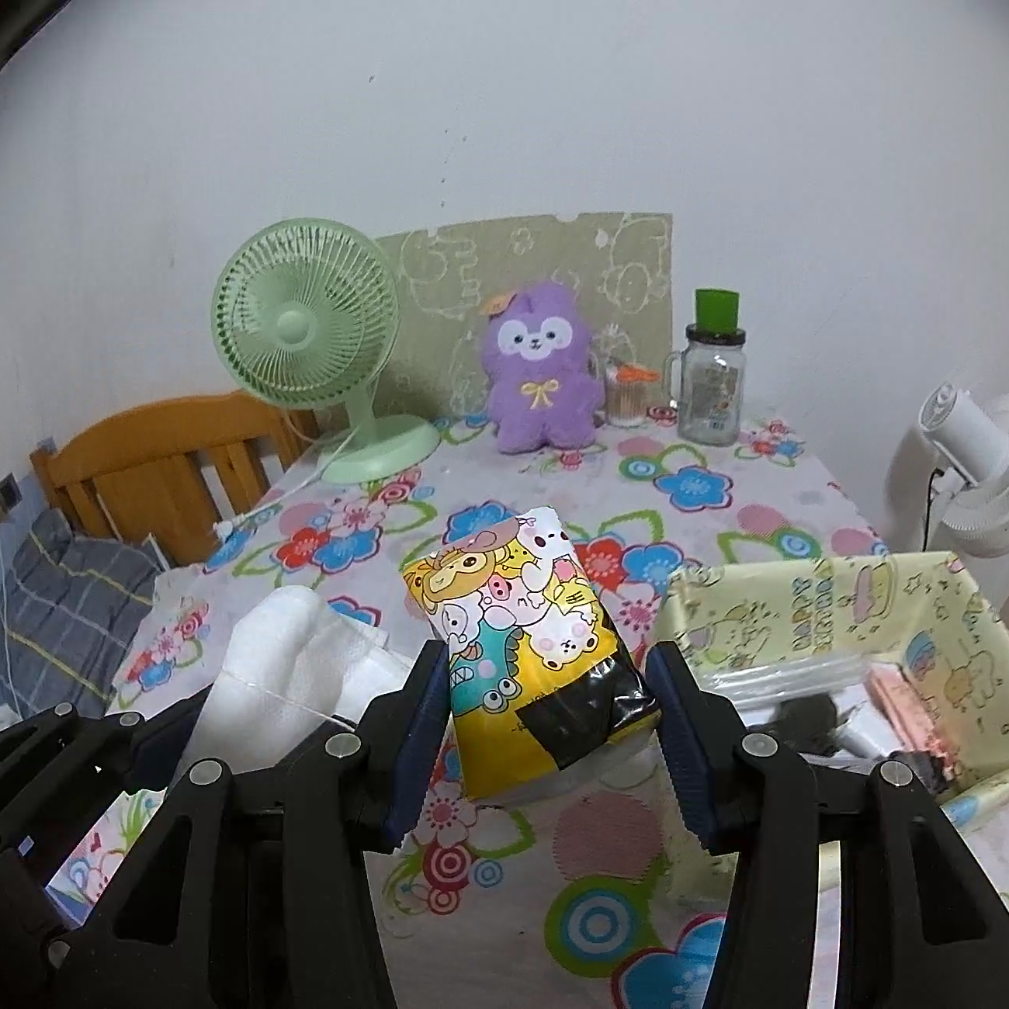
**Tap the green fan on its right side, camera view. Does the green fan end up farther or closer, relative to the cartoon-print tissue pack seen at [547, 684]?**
farther

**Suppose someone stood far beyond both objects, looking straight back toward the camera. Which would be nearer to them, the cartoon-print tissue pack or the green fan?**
the green fan

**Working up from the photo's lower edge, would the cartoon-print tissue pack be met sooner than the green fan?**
yes

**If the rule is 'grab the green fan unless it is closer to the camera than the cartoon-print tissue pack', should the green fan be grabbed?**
yes

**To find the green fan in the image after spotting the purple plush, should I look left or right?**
left

